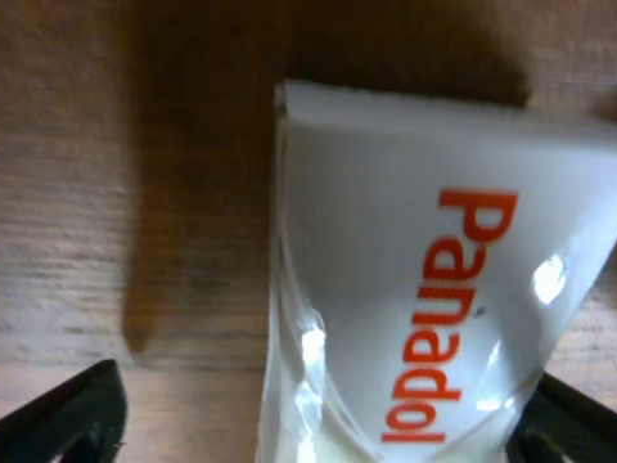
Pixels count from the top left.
The left/right gap between the gripper fingers and the white bottle seen at (456, 203) measures 0.020 m right.
Judging by the wrist camera, the tool tip reaches alignment with the white bottle seen at (456, 203) by moving up.
